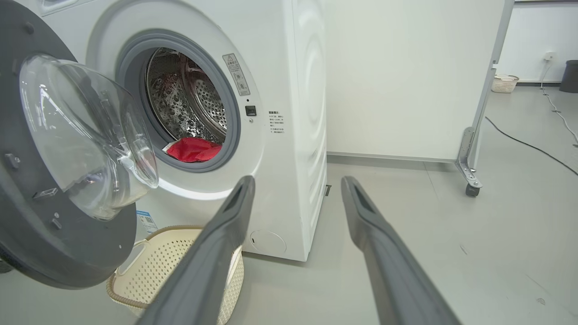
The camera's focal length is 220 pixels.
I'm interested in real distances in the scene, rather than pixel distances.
What distance is there between the point at (527, 70) and the point at (87, 304)?
It's about 378.0 centimeters.
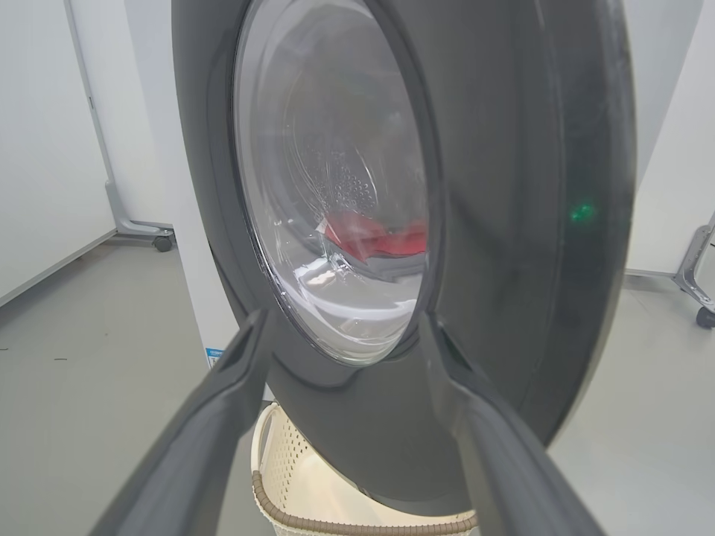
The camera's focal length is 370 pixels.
What distance is there between the point at (488, 420) and the point at (129, 91)?
It's about 133.6 centimeters.
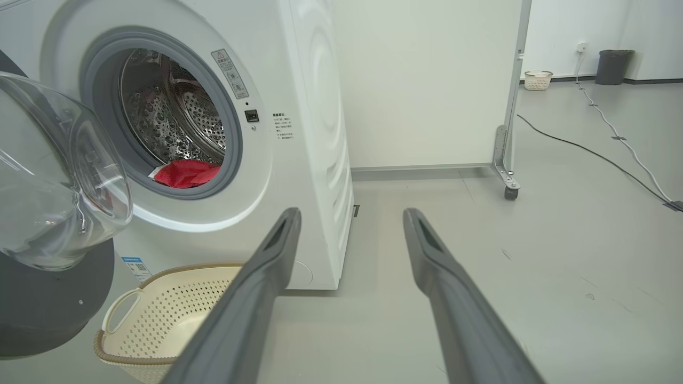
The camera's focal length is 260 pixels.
What distance is there between the point at (216, 223) and the point at (550, 172)?
It's about 131.4 centimeters.
